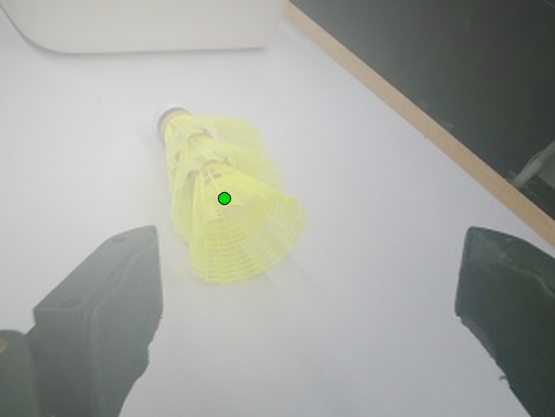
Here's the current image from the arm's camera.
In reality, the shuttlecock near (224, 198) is 2.4 inches wide.
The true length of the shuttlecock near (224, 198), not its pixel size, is 3.9 inches.
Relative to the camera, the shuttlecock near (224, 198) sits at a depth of 7.9 inches.
